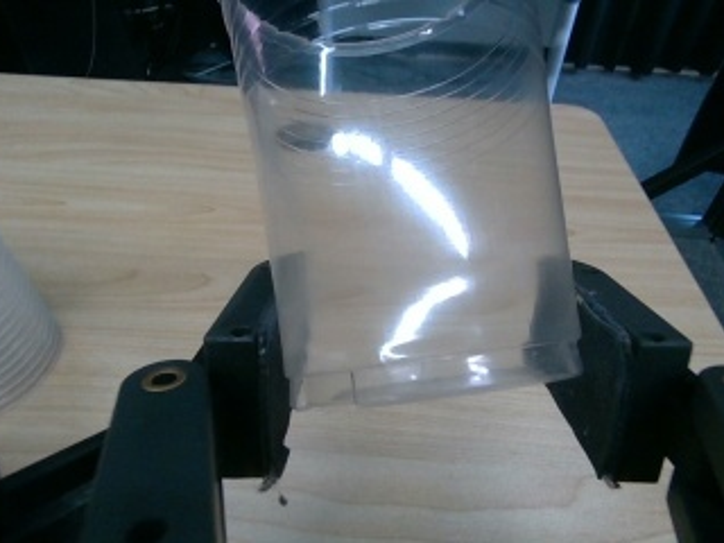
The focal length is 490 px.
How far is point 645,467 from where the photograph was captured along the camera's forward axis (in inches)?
2.92

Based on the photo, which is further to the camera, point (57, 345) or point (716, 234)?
point (716, 234)

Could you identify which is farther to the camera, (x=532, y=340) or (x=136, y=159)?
(x=136, y=159)

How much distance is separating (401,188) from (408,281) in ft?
0.05

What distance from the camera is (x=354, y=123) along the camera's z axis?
0.07 meters

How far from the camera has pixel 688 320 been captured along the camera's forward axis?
25.6 centimetres

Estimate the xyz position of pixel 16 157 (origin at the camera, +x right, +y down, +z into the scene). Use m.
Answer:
(-0.253, -0.084, 0.364)

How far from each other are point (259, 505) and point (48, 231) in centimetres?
22.2

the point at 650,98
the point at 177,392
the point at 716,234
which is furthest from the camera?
the point at 650,98

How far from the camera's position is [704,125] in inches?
45.57

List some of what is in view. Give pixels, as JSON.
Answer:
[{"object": "clear plastic cup", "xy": [415, 193]}]

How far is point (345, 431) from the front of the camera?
0.21 m

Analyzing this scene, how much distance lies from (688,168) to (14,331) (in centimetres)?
136.8

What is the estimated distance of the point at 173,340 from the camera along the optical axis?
0.24 metres

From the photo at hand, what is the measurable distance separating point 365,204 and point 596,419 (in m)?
0.05

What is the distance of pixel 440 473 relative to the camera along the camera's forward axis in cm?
19.5

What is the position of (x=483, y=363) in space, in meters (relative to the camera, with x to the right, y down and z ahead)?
(0.018, 0.014, 0.073)

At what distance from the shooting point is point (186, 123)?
0.40m
